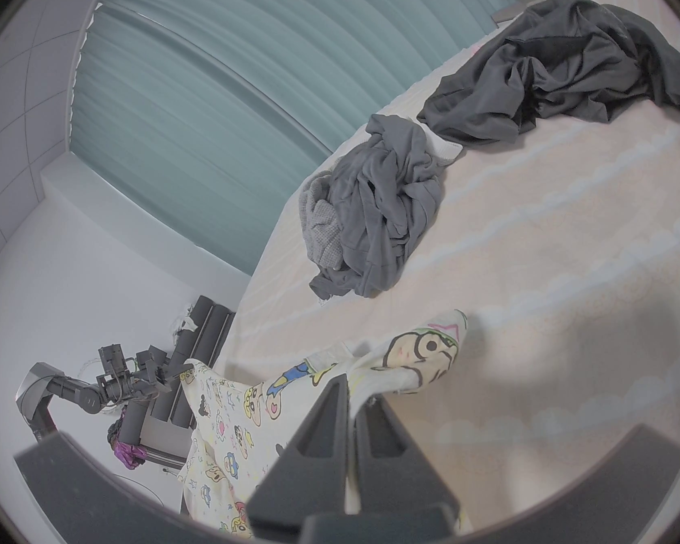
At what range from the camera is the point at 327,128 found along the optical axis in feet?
3.72

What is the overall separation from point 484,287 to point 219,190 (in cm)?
192.4

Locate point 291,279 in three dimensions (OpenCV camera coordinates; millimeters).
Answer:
(-108, 16, 462)

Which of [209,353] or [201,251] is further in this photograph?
[201,251]

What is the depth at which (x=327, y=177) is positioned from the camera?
12.51 inches

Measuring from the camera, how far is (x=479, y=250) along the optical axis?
0.523ft

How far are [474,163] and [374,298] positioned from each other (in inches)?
8.18

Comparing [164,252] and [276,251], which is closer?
[276,251]

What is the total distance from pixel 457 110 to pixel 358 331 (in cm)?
27.7

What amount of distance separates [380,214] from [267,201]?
1.63 m

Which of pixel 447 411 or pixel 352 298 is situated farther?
pixel 352 298

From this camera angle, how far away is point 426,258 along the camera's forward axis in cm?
20.4

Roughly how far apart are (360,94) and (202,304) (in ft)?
7.13

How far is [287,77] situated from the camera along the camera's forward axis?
0.89 metres

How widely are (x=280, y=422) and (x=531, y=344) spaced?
176mm

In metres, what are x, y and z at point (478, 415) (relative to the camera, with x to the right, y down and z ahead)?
(0.086, 0.090, 0.100)

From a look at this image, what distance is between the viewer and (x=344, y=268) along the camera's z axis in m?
0.26

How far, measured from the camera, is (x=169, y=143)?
1.18m

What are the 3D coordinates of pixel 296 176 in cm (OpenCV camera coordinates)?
(-31.8, -68.7, 141.5)

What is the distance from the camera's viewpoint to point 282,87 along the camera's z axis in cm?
94.1

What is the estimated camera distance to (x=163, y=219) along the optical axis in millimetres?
1745

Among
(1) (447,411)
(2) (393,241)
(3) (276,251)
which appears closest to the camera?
(1) (447,411)

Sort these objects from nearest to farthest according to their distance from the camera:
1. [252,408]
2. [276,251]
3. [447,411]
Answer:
[447,411], [252,408], [276,251]
